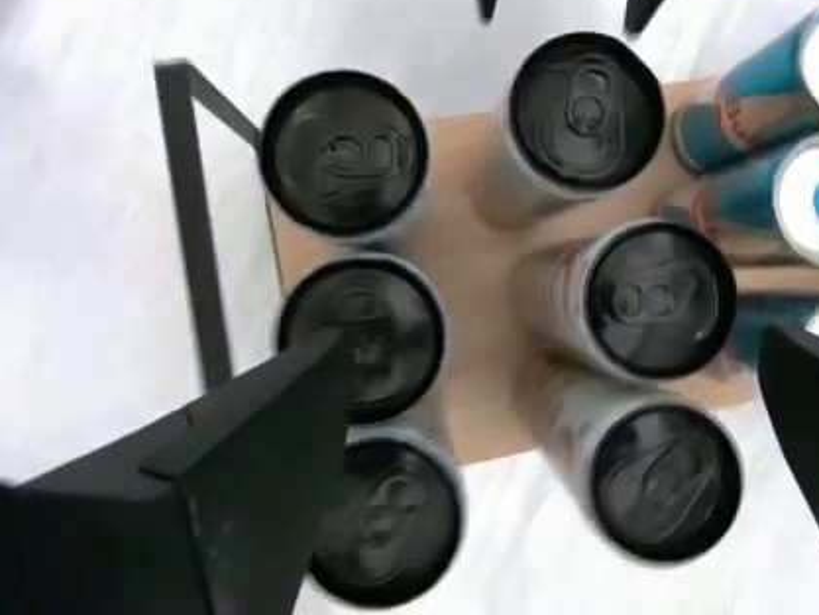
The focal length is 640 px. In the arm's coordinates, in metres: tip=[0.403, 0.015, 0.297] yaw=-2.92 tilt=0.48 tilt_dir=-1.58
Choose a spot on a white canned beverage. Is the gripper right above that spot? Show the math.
White canned beverage: at (643, 456)
Where the gripper would land: (466, 346)
Error right in the image ≈ 0.052 m
Error up in the image ≈ -0.034 m
Image right, in the arm's axes = (cos(yaw), sin(yaw)) = (cos(-2.92), sin(-2.92)) = (-0.976, -0.220)
Image up, in the arm's axes = (-sin(yaw), cos(yaw)) = (0.220, -0.976)
Move = error right · image right + error up · image up = 0.052 · (-0.976, -0.220) + (-0.034) · (0.220, -0.976) = (-0.058, 0.022) m
Goal = tip + move = (0.403, 0.015) + (-0.058, 0.022) = (0.345, 0.037) m
Length of the move = √((-0.058)² + 0.022²) = 0.062 m
Lined up (within 0.02 m)? 0.062 ≥ 0.02, so no
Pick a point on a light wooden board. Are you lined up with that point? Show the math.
Light wooden board: at (458, 250)
Where the gripper would land: (466, 346)
Error right in the image ≈ -0.005 m
Error up in the image ≈ 0.054 m
Image right, in the arm's axes = (cos(yaw), sin(yaw)) = (cos(-2.92), sin(-2.92)) = (-0.976, -0.220)
Image up, in the arm's axes = (-sin(yaw), cos(yaw)) = (0.220, -0.976)
Move = error right · image right + error up · image up = -0.005 · (-0.976, -0.220) + 0.054 · (0.220, -0.976) = (0.017, -0.052) m
Goal = tip + move = (0.403, 0.015) + (0.017, -0.052) = (0.420, -0.037) m
Length of the move = √(0.017² + (-0.052)²) = 0.055 m
Lined up (within 0.02 m)? 0.055 ≥ 0.02, so no
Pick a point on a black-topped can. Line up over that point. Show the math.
Black-topped can: at (346, 146)
Where the gripper would land: (466, 346)
Error right in the image ≈ -0.049 m
Error up in the image ≈ 0.066 m
Image right, in the arm's axes = (cos(yaw), sin(yaw)) = (cos(-2.92), sin(-2.92)) = (-0.976, -0.220)
Image up, in the arm's axes = (-sin(yaw), cos(yaw)) = (0.220, -0.976)
Move = error right · image right + error up · image up = -0.049 · (-0.976, -0.220) + 0.066 · (0.220, -0.976) = (0.062, -0.054) m
Goal = tip + move = (0.403, 0.015) + (0.062, -0.054) = (0.465, -0.039) m
Length of the move = √(0.062² + (-0.054)²) = 0.082 m
Lined up to begin with (within 0.02 m)? 0.082 ≥ 0.02, so no
